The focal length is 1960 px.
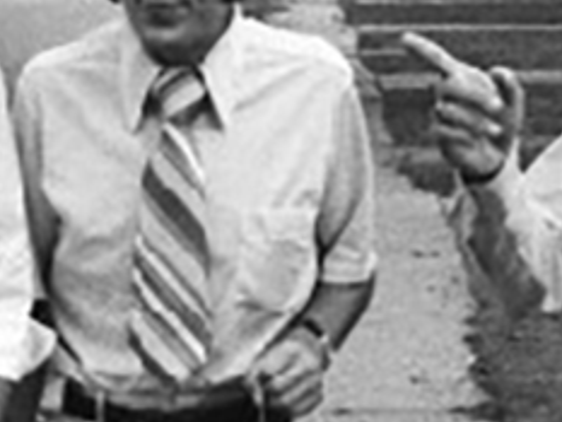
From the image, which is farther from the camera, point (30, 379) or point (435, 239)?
point (435, 239)

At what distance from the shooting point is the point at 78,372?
2736 millimetres

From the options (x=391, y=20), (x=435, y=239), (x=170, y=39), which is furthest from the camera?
(x=391, y=20)

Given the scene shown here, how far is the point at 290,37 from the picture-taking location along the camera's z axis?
2828 mm

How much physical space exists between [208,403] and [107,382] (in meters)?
0.15

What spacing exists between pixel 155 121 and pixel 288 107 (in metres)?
0.19

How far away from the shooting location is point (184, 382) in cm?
267

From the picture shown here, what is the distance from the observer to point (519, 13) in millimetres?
36603

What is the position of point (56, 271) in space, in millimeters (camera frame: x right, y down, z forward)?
(-315, 85, 2756)

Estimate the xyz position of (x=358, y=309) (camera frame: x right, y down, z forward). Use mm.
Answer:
(113, 144, 2849)

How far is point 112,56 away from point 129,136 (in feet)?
0.40

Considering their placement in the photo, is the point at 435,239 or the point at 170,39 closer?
the point at 170,39

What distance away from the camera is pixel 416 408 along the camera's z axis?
23.2 feet

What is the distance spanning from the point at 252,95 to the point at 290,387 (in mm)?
407

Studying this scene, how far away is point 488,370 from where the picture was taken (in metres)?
7.58

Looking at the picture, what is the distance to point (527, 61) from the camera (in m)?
23.6

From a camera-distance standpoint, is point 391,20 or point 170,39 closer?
point 170,39

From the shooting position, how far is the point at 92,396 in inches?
107

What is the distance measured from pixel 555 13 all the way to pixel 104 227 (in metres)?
34.7

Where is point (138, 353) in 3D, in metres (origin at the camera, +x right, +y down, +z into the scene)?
(-0.19, 0.19, 2.67)

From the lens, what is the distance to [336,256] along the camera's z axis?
2805mm

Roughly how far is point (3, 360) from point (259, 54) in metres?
0.56

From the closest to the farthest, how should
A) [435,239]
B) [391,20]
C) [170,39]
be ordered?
[170,39] < [435,239] < [391,20]
